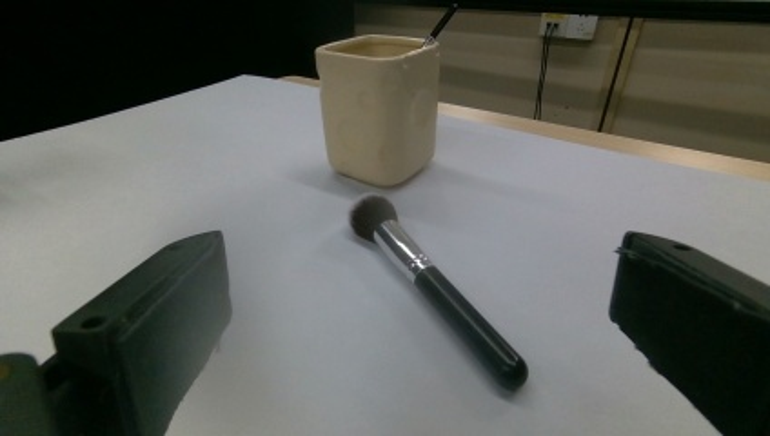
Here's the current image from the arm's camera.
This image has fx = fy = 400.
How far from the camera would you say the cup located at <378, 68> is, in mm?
Along the camera's viewing axis, the cup located at <378, 68> is 281 millimeters out.

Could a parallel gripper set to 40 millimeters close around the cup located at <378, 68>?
no

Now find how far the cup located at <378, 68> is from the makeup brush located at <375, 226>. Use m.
distance from the makeup brush located at <375, 226> to the cup located at <378, 68> is roughly 0.113 meters

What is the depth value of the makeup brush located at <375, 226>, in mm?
The makeup brush located at <375, 226> is at a depth of 272 millimeters.

